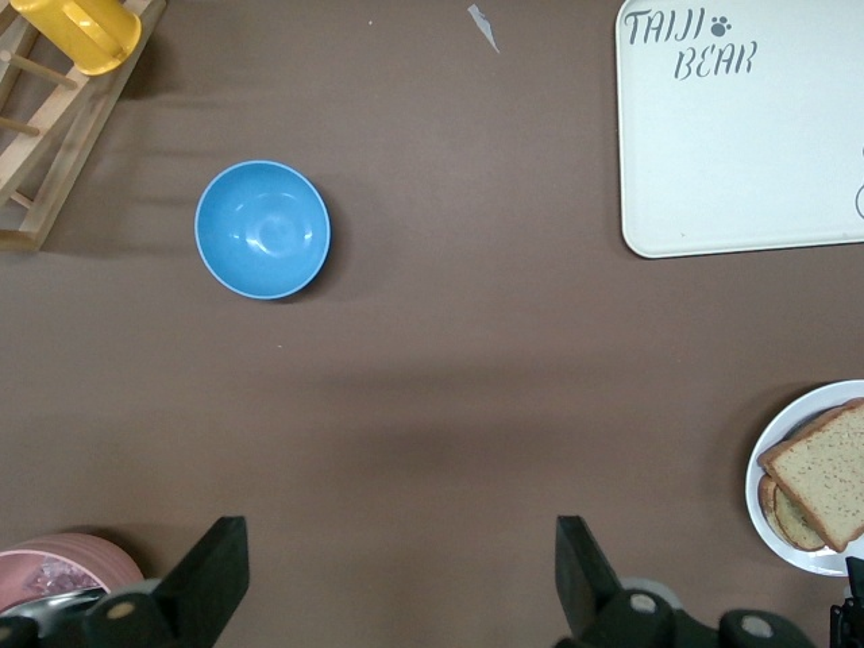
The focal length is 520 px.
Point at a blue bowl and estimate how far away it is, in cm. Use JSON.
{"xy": [262, 222], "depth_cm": 55.2}
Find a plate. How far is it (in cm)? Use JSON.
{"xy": [829, 563], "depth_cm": 57.0}
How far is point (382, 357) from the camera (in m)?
0.579
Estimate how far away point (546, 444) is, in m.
0.588
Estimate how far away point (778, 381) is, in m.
0.573
